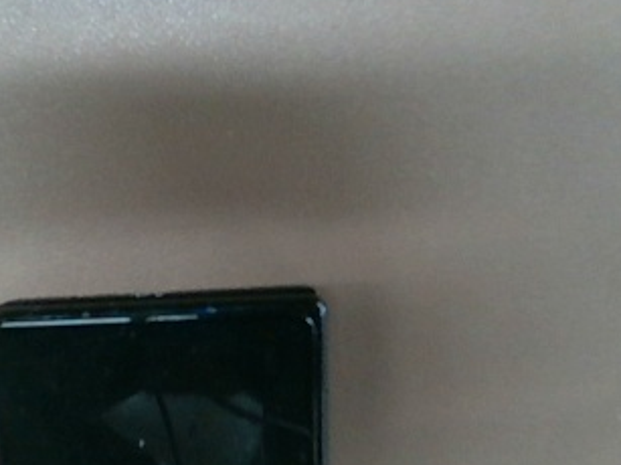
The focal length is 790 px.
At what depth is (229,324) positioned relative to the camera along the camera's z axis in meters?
0.156

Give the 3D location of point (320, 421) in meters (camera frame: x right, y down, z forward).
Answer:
(0.002, 0.040, 0.162)

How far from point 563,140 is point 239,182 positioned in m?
0.066

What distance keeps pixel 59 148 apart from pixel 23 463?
66 mm

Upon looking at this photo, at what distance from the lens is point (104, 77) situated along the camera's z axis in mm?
152

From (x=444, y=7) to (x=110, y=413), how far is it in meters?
0.103

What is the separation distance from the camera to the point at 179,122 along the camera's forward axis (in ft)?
0.513

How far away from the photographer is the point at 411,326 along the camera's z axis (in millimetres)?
172

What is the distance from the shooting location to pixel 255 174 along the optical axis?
0.161 m

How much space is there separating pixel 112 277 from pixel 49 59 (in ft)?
0.147

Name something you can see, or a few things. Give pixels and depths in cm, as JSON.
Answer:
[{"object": "phone", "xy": [148, 449], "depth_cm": 15.8}]

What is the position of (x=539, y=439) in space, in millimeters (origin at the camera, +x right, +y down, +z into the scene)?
(52, 48, 182)

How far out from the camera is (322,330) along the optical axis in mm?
159

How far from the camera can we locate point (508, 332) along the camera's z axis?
0.575 feet

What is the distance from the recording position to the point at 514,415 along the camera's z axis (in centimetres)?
18.0
